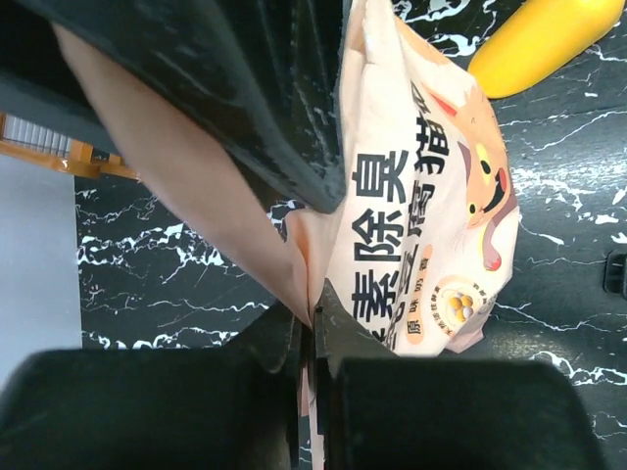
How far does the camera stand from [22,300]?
0.475 m

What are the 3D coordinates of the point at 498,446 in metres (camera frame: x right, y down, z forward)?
(0.014, 0.016, 0.029)

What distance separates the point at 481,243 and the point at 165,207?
376mm

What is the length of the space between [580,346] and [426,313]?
17.3 centimetres

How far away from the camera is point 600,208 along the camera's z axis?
0.299 m

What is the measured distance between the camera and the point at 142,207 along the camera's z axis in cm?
48.8

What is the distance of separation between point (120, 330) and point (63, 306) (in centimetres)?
9.3

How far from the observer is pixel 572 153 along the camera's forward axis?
30.6cm

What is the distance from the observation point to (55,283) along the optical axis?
511 mm

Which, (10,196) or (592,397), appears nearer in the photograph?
(592,397)

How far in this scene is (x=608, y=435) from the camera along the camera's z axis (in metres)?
0.297

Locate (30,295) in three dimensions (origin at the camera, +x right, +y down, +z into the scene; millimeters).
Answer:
(-364, 73, 484)

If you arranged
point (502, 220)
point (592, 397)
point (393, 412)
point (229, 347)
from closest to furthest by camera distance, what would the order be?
1. point (393, 412)
2. point (229, 347)
3. point (502, 220)
4. point (592, 397)

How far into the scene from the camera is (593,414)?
301 mm

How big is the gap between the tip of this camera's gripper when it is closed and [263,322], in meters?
0.054

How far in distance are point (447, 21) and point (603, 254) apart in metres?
0.240

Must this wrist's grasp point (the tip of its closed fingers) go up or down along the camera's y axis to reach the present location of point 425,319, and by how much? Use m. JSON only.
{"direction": "down", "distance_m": 0.028}

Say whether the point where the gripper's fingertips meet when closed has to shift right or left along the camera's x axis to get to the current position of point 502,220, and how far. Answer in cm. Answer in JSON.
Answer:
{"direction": "right", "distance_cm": 12.5}

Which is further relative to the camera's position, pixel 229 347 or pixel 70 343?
pixel 70 343

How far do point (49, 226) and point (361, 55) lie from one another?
1.692 ft

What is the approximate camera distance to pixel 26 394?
0.104 ft

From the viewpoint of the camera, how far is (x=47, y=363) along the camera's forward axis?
34 millimetres

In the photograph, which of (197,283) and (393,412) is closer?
(393,412)

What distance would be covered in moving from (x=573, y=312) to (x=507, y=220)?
12.1 centimetres

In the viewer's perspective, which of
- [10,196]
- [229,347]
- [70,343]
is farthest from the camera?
[70,343]

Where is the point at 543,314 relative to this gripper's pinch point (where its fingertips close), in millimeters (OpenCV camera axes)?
(191, 44, 165)

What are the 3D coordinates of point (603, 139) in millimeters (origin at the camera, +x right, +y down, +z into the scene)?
(228, -78, 298)
